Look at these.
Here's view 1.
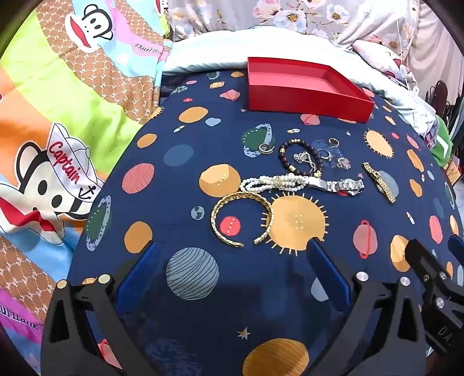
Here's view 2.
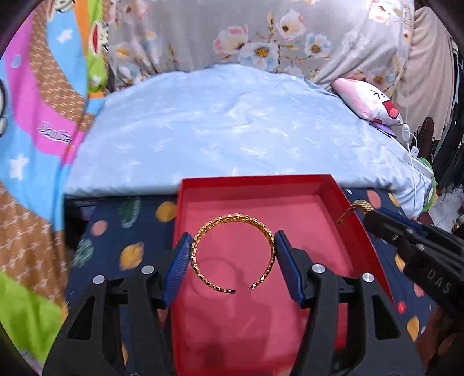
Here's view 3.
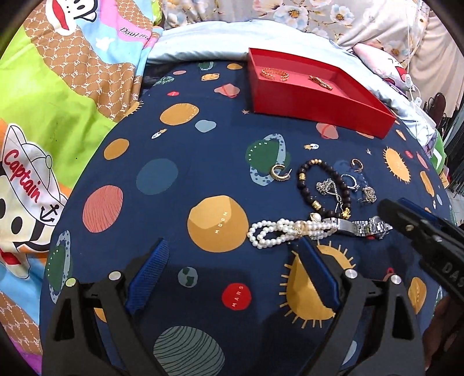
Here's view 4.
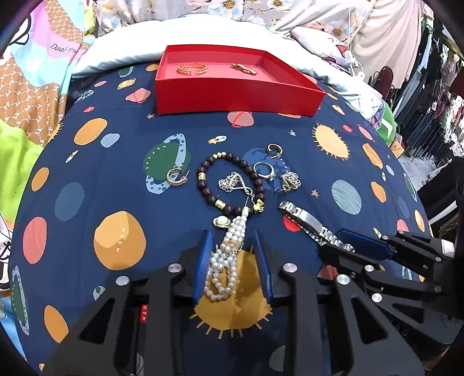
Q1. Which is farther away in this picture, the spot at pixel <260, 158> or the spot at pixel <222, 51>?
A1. The spot at pixel <222, 51>.

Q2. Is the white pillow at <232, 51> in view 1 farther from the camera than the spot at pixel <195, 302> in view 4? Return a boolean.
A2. True

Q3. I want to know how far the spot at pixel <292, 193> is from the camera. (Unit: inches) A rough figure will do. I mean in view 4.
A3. 6 inches.

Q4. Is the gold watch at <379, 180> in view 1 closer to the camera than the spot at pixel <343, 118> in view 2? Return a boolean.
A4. True

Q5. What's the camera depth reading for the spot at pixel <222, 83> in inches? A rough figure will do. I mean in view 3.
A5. 11 inches.

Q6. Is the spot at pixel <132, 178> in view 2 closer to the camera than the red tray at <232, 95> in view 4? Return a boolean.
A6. False

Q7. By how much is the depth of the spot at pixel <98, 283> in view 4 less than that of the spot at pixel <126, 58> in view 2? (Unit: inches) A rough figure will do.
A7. 22 inches.

